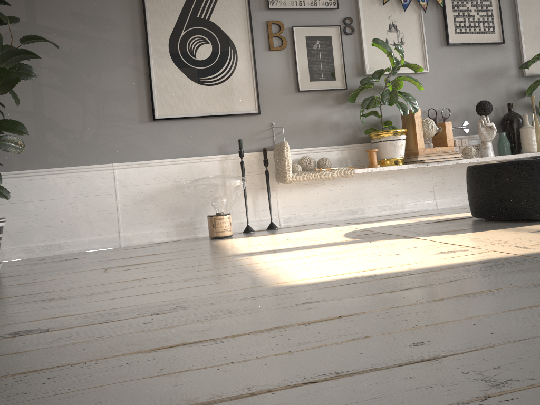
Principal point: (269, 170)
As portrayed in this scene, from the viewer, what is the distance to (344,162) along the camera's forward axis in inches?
149

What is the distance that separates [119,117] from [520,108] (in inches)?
136

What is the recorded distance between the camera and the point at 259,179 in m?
3.60

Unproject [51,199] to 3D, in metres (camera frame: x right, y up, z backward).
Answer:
(-1.52, -0.20, -3.25)

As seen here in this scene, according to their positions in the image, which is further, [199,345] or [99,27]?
[99,27]

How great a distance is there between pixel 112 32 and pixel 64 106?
639 mm

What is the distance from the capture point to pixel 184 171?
347 cm

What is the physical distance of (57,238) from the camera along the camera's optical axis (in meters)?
3.24

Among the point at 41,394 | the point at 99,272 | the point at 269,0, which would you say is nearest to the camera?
the point at 41,394

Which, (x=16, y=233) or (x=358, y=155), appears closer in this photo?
(x=16, y=233)

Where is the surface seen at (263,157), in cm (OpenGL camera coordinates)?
(-5, 10, -351)

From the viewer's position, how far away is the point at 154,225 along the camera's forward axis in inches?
134

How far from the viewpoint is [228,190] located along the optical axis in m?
3.10

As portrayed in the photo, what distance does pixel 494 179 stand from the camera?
103 inches

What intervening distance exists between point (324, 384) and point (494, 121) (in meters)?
3.95

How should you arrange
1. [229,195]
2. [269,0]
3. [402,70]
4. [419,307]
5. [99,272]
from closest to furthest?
[419,307] < [99,272] < [229,195] < [269,0] < [402,70]

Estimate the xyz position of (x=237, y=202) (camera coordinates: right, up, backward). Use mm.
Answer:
(-247, -245, -3553)

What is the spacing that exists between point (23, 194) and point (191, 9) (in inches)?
70.7

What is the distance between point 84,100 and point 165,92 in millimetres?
572

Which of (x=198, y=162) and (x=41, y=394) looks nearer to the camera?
(x=41, y=394)

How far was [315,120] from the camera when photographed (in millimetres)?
3740

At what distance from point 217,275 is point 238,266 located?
17cm

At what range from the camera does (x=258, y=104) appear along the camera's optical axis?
3601 millimetres
